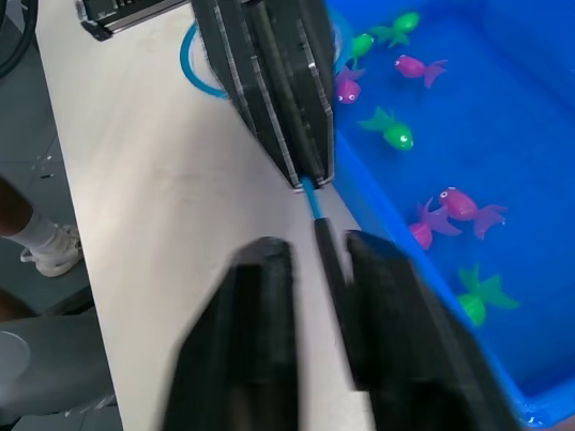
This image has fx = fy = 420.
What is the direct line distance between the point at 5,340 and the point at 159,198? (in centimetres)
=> 19.7 centimetres.
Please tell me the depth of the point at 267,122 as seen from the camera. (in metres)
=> 0.101 metres.
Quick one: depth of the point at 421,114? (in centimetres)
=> 30.1 centimetres.
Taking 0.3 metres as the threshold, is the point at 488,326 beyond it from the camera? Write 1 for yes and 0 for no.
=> 0
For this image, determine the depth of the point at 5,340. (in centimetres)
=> 37.0 centimetres.
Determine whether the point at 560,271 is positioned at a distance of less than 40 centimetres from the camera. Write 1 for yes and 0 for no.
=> 1
